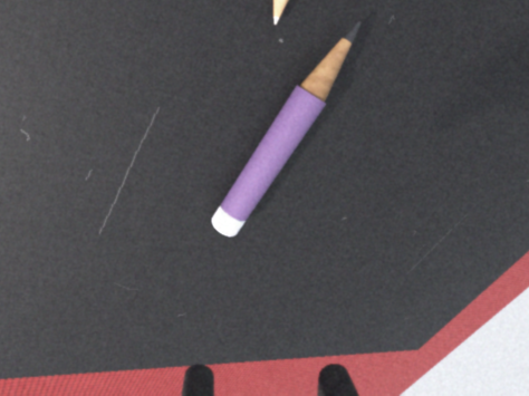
### Does the extended centerline of the gripper come within 4 cm of the marker located at (281,139)?
(A) No
(B) Yes
A

### Does the extended centerline of the gripper come within 5 cm of the spot at pixel (6,34)?
(A) Yes
(B) No
B

### Check: the spot at pixel (482,63) lies to the left of the end effector?
(A) No
(B) Yes
A

### fingertips to the marker located at (281,139), forward component along the tool axis only?
(A) 8 cm
(B) 14 cm
(C) 23 cm
A

